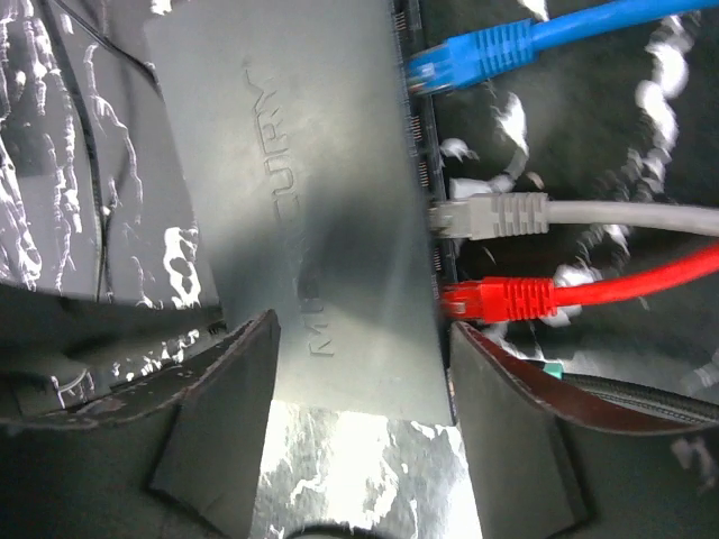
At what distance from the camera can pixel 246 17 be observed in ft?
0.460

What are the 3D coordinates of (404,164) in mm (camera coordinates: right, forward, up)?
(12, 132, 33)

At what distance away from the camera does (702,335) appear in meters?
0.130

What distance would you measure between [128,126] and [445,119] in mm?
165

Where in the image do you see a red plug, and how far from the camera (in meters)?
(500, 299), 0.133 meters

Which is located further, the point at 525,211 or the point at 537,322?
the point at 537,322

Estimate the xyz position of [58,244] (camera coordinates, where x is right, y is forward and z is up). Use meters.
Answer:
(-0.200, 0.285, 0.020)

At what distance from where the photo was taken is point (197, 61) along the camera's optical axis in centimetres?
15.5

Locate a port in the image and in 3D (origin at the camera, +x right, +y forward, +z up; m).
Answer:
(440, 299), at (0.025, 0.144, -0.008)

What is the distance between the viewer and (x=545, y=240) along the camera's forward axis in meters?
0.143

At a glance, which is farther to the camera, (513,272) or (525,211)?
(513,272)

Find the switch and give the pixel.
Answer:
(305,168)

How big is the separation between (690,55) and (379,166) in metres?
0.086

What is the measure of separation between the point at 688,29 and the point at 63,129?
28.7cm

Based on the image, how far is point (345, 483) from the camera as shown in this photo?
8.85 inches

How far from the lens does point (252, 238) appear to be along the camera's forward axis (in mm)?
170

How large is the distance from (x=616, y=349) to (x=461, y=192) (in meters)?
0.073

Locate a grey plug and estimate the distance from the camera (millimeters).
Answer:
(494, 215), 132 millimeters

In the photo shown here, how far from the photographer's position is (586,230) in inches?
5.37

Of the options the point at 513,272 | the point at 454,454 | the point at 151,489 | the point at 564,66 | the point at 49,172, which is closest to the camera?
the point at 151,489

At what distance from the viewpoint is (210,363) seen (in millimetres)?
102

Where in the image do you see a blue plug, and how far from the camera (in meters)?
(472,57), 0.123 meters
